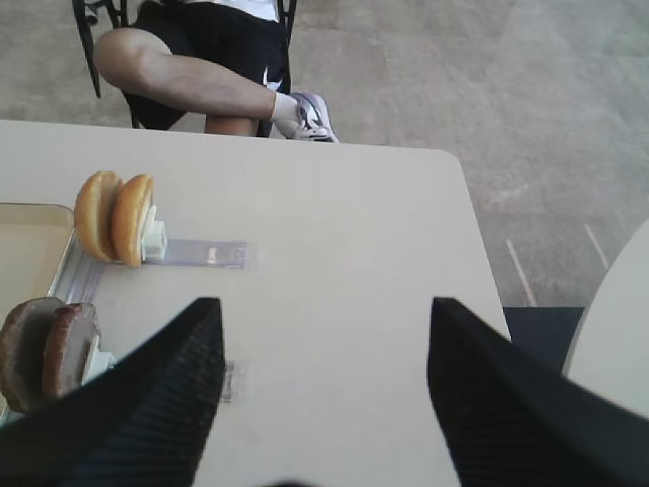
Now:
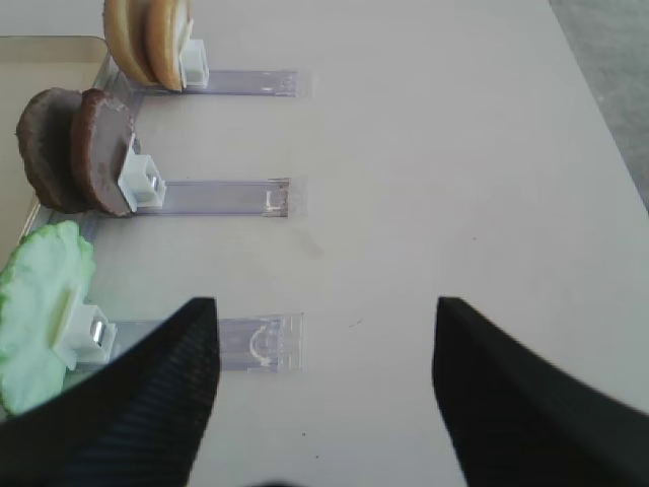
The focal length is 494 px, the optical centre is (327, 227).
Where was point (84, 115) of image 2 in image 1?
[57, 339]
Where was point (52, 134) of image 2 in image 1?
[25, 348]
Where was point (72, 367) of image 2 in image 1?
out of view
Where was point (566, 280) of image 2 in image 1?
hidden
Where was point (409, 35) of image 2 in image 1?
[344, 205]
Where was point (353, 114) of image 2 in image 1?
[292, 289]
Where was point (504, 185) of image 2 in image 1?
[414, 367]
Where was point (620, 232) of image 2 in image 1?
hidden
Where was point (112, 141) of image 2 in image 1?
[78, 349]
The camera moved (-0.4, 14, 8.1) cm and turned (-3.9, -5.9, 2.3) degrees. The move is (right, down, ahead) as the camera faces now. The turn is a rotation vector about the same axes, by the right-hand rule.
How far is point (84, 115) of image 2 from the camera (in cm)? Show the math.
In image 1: (57, 339)
Lens distortion: small
With the camera's turn undone = (57, 339) rotated by (3.9, 5.9, -2.3) degrees = (126, 309)
Shift in y = 309 − 115 = 194 px
Pixels from centre = 309 − 227 = 82 px
Depth = (focal length × move down − pixels from centre × move ahead) ÷ shift = (494 × 14 − 82 × 8.1) ÷ 194 = (6916 − 664.2) ÷ 194 = 6251.8 ÷ 194 = 32.2 cm
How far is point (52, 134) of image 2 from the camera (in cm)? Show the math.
In image 1: (25, 348)
Lens distortion: small
With the camera's turn undone = (25, 348) rotated by (3.9, 5.9, -2.3) degrees = (99, 318)
Shift in y = 318 − 134 = 184 px
Pixels from centre = 318 − 227 = 91 px
Depth = (focal length × move down − pixels from centre × move ahead) ÷ shift = (494 × 14 − 91 × 8.1) ÷ 184 = (6916 − 737.1) ÷ 184 = 6178.9 ÷ 184 = 33.6 cm
